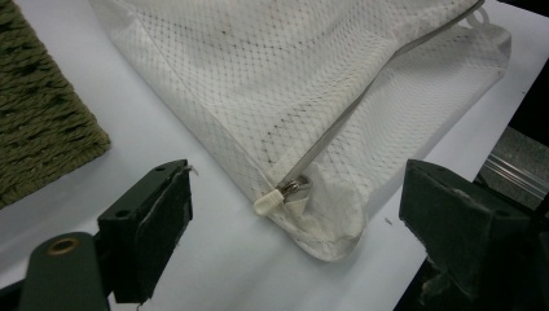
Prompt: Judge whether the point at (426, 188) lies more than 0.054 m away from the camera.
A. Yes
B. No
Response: A. Yes

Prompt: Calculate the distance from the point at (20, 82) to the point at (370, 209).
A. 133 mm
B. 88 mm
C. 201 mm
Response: C. 201 mm

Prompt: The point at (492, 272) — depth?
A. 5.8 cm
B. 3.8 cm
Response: A. 5.8 cm

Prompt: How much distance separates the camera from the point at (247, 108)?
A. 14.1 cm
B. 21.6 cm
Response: B. 21.6 cm

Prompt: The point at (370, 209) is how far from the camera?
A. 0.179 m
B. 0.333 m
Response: A. 0.179 m

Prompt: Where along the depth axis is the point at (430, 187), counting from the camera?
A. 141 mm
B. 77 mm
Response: B. 77 mm

